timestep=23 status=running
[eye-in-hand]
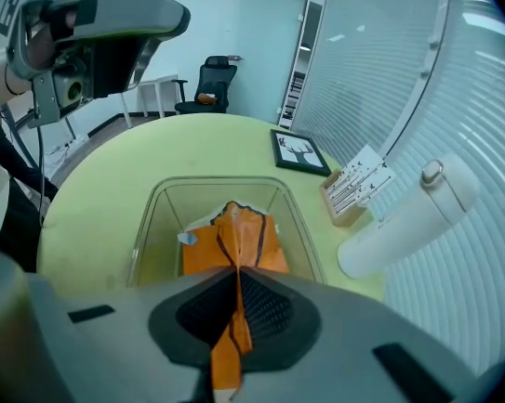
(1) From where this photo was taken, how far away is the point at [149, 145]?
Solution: Somewhere near 31.1 centimeters.
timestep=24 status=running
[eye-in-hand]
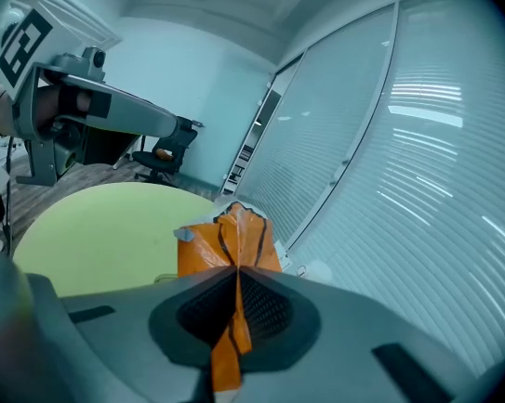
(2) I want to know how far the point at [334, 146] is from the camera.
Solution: It's 56.9 centimeters away.
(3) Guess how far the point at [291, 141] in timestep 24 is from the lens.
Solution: Roughly 89.2 centimeters.
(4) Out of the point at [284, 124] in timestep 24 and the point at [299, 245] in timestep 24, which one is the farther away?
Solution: The point at [284, 124] in timestep 24 is deeper.
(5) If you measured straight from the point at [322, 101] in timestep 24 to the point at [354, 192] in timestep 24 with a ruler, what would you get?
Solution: That's roughly 62.6 centimeters.
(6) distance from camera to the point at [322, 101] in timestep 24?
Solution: 69.1 centimeters.
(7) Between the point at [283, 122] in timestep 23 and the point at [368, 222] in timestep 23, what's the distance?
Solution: It comes to 247.0 centimeters.
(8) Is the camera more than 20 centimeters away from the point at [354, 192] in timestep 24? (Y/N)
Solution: Y
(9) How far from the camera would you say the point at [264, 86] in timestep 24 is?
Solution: Close to 180.8 centimeters.
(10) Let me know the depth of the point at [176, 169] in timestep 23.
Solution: It's about 27.4 centimeters away.
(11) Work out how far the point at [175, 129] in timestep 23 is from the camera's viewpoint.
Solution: That's 38.2 centimeters.
